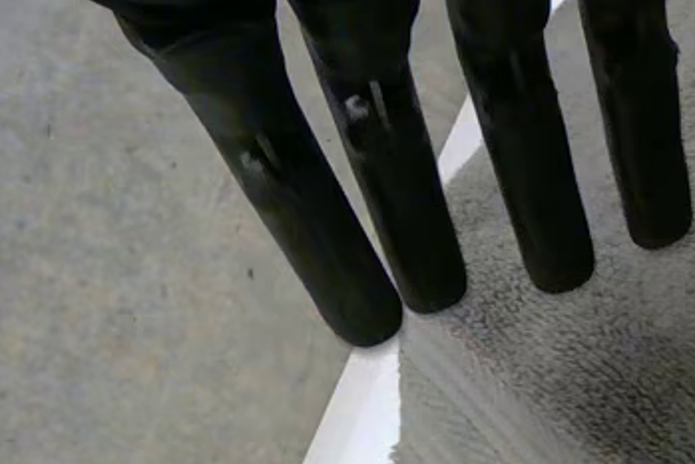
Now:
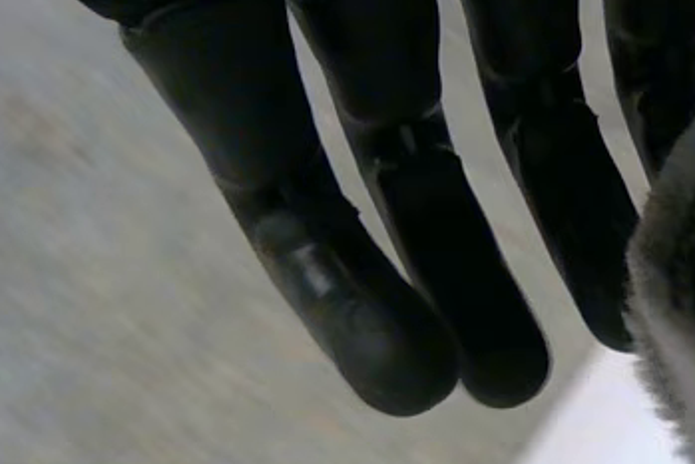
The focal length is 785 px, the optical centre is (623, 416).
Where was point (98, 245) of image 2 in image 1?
out of view
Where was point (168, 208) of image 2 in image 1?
out of view
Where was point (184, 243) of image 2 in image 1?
out of view
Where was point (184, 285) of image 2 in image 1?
out of view
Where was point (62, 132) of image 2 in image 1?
out of view
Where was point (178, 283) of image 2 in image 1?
out of view
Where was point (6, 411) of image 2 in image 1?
out of view
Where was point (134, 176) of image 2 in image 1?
out of view
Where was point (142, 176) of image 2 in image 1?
out of view
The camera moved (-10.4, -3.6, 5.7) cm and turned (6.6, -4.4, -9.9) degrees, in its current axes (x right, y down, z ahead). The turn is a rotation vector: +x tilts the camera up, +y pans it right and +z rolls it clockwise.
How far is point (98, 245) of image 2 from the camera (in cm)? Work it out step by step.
In image 1: out of view, so can't triangulate
Depth by eye ≈ 52.8 cm
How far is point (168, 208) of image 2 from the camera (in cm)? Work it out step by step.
In image 1: out of view, so can't triangulate
Depth by eye ≈ 54.0 cm
